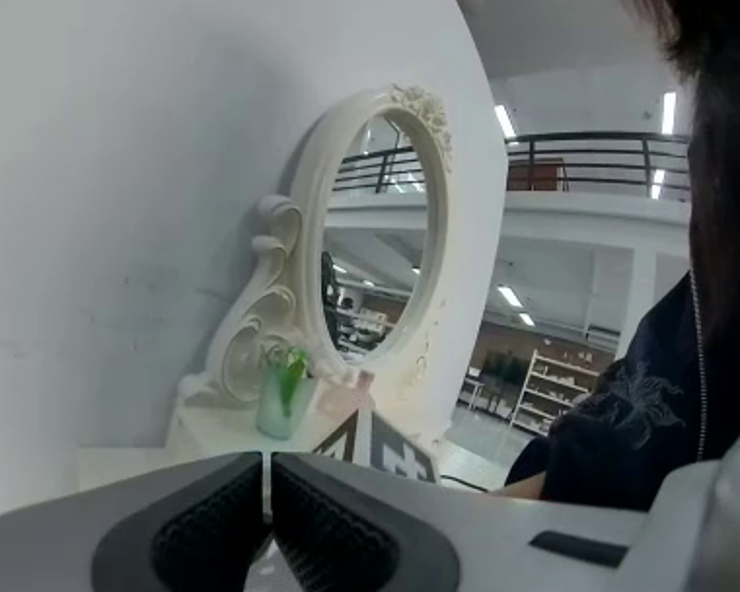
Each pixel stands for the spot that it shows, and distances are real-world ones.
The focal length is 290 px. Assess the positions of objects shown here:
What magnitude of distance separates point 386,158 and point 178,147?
1.491 ft

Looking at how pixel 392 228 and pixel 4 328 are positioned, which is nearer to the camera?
pixel 4 328

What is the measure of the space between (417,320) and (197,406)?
59.8 cm

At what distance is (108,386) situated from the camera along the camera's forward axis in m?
0.278

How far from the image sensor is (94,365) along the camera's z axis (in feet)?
0.860

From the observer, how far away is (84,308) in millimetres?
248

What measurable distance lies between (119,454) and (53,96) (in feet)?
1.598

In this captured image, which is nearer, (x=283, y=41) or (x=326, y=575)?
(x=326, y=575)

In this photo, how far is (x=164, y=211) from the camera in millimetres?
314

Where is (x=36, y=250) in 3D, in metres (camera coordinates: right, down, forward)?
(-0.367, -0.059, 0.193)

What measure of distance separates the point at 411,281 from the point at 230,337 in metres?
0.560

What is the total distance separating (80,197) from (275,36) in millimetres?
411

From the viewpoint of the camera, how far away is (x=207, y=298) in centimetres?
38.1

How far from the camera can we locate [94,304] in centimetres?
25.7

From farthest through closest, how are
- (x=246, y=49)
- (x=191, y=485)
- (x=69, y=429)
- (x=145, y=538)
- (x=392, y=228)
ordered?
(x=392, y=228)
(x=246, y=49)
(x=69, y=429)
(x=191, y=485)
(x=145, y=538)

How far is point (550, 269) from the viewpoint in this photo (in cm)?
402.6

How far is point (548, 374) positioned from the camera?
548.2 centimetres

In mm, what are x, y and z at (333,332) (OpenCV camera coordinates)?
(-70, 72, 586)

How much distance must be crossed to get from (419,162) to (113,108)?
69.3 centimetres

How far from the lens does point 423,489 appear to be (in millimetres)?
78

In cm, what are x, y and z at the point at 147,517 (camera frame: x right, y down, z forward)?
(-4.9, 5.4, 4.6)

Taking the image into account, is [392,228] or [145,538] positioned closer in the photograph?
[145,538]

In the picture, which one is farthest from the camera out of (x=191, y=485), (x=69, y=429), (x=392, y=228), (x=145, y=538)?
(x=392, y=228)
